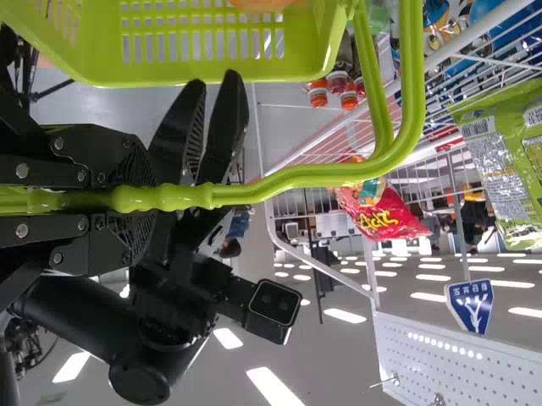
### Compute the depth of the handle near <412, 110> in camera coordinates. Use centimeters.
Estimated at 14.7 centimeters.

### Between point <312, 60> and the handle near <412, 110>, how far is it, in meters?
~0.207 meters

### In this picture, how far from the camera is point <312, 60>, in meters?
About 0.328 meters.

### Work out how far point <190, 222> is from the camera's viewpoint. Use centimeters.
Estimated at 26.9 centimeters.

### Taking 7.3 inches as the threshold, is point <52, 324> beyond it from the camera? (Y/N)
Y.

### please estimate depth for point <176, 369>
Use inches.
I'd estimate 11.8 inches.

